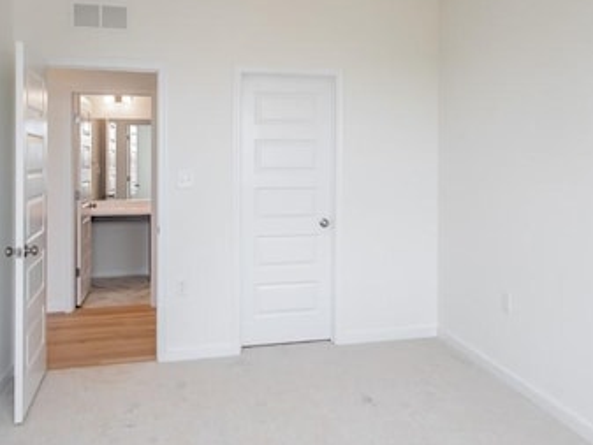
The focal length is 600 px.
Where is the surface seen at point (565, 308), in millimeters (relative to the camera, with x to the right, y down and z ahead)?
(1416, 452, 3035)

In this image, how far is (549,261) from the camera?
316 cm

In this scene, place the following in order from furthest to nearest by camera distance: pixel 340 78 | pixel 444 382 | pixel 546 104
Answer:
1. pixel 340 78
2. pixel 444 382
3. pixel 546 104

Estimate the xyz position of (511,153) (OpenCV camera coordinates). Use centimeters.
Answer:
(131, -42, 350)

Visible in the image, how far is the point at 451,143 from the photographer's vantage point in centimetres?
432

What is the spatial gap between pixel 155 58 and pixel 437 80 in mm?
2089

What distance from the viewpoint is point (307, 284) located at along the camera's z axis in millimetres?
4595

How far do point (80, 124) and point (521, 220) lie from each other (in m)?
4.09

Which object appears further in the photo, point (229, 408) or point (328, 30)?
point (328, 30)

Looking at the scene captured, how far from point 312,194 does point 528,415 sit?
217 cm

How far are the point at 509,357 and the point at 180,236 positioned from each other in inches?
91.9

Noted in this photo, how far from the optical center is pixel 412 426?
3098 millimetres

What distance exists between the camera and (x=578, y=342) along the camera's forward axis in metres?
2.95

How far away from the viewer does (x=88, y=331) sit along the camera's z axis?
5.01 meters

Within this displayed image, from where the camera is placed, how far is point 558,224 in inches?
121

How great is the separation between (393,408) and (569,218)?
1409mm

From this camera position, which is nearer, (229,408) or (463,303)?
(229,408)

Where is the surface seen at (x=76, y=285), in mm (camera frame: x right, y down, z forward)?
(-1958, 559, 5617)

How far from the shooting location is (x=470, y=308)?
4120 mm

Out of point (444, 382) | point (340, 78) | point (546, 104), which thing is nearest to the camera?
point (546, 104)

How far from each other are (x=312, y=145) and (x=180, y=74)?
3.51 feet

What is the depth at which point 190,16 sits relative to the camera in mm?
4149
